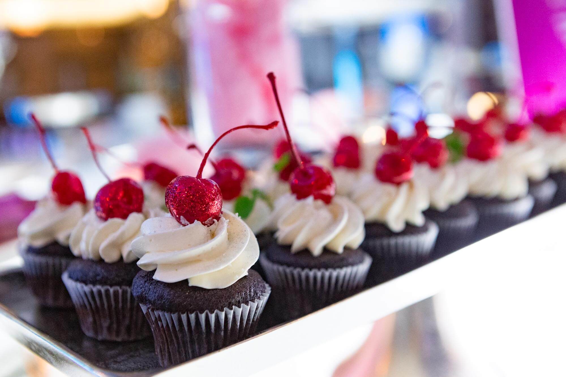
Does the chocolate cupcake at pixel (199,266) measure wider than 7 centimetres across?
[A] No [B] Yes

A

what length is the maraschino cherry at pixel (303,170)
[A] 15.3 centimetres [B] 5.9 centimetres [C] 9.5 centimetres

B

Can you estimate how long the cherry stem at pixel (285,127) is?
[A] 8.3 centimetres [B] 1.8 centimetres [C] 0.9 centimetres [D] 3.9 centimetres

D

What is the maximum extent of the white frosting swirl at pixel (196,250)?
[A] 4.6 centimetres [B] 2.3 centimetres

A

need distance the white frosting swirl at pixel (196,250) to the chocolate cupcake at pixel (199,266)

0.6 centimetres

